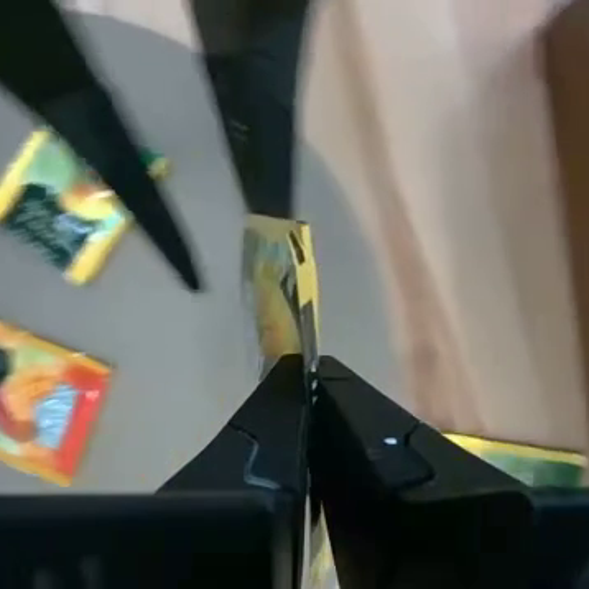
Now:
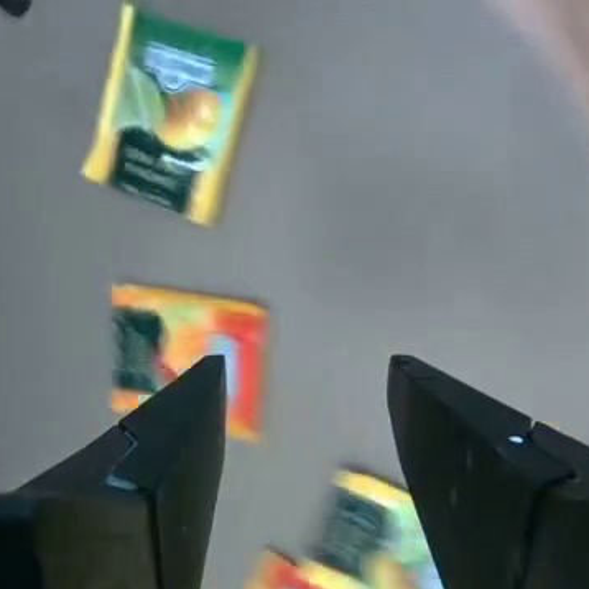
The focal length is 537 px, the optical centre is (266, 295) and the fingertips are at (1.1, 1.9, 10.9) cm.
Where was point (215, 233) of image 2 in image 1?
[87, 296]
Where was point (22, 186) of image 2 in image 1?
out of view
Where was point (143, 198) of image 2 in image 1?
[29, 247]
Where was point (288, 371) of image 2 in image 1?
[117, 429]
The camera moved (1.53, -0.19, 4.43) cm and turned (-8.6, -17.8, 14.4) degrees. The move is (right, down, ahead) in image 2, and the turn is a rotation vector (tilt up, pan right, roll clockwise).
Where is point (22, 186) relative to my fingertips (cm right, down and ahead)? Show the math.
Match in image 1: out of view, so can't triangulate
Depth ≈ 26.5 cm
Right of the camera = (x - centre x) · depth / focal length = (22 - 266) · 26.5 / 537 = -12.0 cm
Down from the camera = (y - centre y) · depth / focal length = (186 - 295) · 26.5 / 537 = -5.4 cm
Offset = (right, down, depth) - fingertips = (-12.0, -5.4, 26.5) - (1.1, 1.9, 10.9) = (-13.1, -7.3, 15.6) cm
Between the fingers? no
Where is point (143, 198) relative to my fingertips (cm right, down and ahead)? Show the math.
Match in image 1: (29, 247)
Lens distortion: small
Corrected for the turn = (29, 247) rotated by (8.6, 17.8, -14.4) degrees = (192, 209)
Disparity in x = 192 - 143 = 49 px
Pixels from centre = 192 - 266 = -74 px
Depth = (focal length · move right - pixels from centre · move ahead) / disparity = (537 · 1.53 - (-74) · 4.43) / 49 = (821.61 - (-327.82)) / 49 = 1149.43 / 49 = 23.5 cm
Right of the camera = (x - centre x) · depth / focal length = (143 - 266) · 23.5 / 537 = -5.4 cm
Down from the camera = (y - centre y) · depth / focal length = (198 - 295) · 23.5 / 537 = -4.2 cm
Offset = (right, down, depth) - fingertips = (-5.4, -4.2, 23.5) - (1.1, 1.9, 10.9) = (-6.5, -6.1, 12.6) cm
Between the fingers? no
